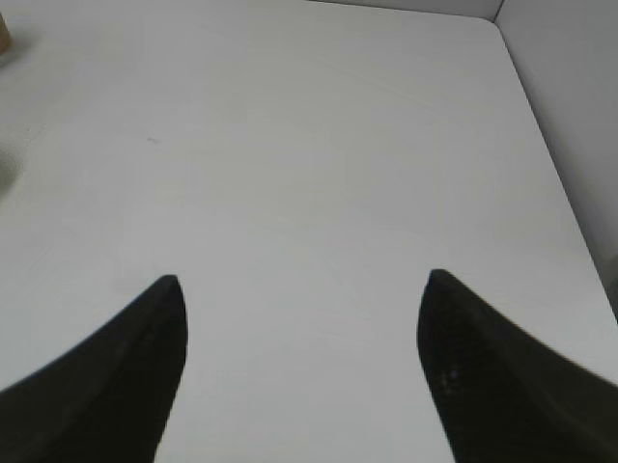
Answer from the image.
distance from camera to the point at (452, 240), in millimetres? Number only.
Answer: 403
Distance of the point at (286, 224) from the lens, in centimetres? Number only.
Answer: 40.1
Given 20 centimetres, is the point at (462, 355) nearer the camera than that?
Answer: yes
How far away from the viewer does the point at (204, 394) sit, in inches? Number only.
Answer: 12.5
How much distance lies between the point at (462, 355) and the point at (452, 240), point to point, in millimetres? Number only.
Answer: 318
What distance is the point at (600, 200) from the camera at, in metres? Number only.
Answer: 0.425
